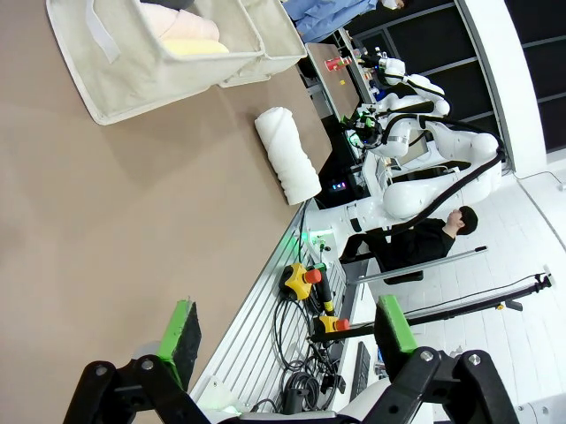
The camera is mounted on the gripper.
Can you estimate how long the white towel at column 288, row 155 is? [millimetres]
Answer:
approximately 207 mm
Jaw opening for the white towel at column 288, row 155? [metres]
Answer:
approximately 0.073 m
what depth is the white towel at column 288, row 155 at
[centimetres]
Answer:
approximately 65.7 cm
